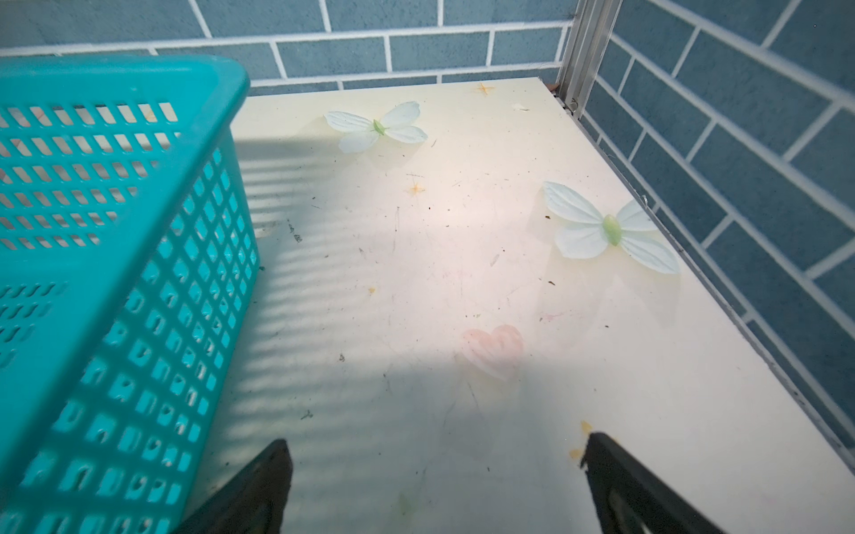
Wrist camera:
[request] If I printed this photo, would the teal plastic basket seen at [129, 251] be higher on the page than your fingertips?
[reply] yes
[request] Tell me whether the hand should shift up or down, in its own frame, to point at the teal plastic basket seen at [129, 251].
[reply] up
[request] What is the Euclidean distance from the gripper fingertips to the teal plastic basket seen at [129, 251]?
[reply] 100 mm
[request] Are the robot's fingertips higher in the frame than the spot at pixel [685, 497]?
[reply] yes
